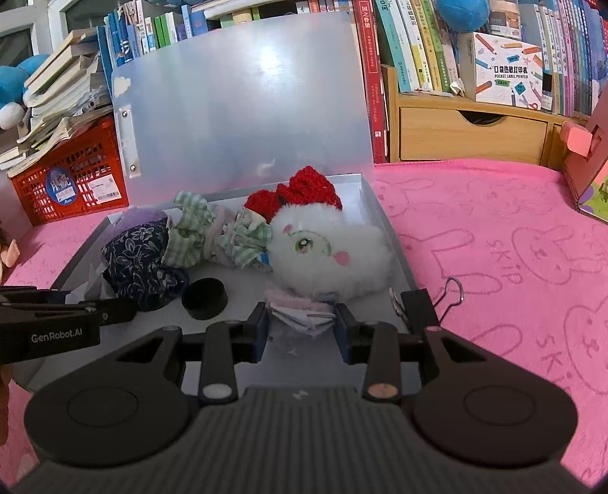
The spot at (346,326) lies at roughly 100 mm from the camera.
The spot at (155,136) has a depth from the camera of 304 mm.
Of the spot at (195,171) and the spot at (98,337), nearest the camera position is the spot at (98,337).
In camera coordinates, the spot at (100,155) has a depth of 334 mm.
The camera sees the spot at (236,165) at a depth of 324 mm.
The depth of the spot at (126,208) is 376 mm.
